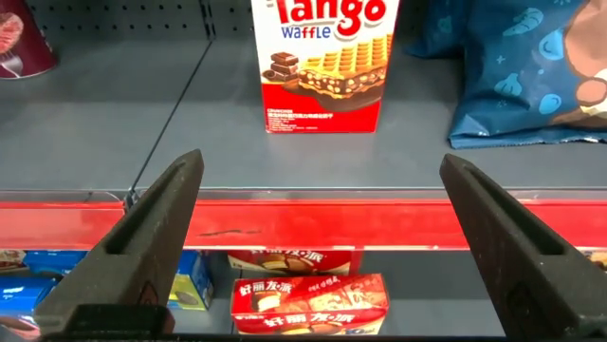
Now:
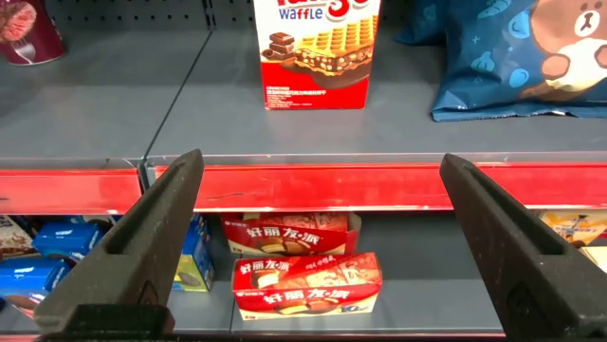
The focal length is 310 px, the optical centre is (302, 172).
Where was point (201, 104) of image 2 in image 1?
[197, 125]
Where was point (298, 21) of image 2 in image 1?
[303, 40]
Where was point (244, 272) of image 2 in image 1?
[243, 293]
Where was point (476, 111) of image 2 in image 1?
[499, 138]
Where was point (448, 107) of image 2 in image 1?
[467, 133]
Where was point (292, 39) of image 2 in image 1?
[296, 59]
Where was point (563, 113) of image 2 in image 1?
[596, 140]
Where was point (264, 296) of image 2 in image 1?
[264, 320]
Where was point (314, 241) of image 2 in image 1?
[317, 259]
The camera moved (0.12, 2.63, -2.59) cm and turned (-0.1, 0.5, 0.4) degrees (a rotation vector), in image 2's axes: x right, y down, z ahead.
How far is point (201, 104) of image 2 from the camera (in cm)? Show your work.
In image 1: (197, 125)
Lens distortion: small
With the camera's turn undone = (197, 125) rotated by (0.1, -0.5, -0.4) degrees = (194, 125)
Parallax in y = 125 − 104 = 21 px
Pixels from centre = 125 − 172 = -47 px
Depth = (focal length × move down − pixels from centre × move ahead) ÷ parallax = (310 × 2.63 − (-47) × (-2.59)) ÷ 21 = (815.3 − 121.73) ÷ 21 = 693.57 ÷ 21 = 33.0 cm
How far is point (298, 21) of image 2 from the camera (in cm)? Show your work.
In image 1: (303, 40)
Lens distortion: small
With the camera's turn undone = (303, 40) rotated by (0.1, -0.5, -0.4) degrees = (299, 39)
Parallax in y = 39 − 21 = 18 px
Pixels from centre = 39 − 172 = -133 px
Depth = (focal length × move down − pixels from centre × move ahead) ÷ parallax = (310 × 2.63 − (-133) × (-2.59)) ÷ 18 = (815.3 − 344.47) ÷ 18 = 470.83 ÷ 18 = 26.2 cm
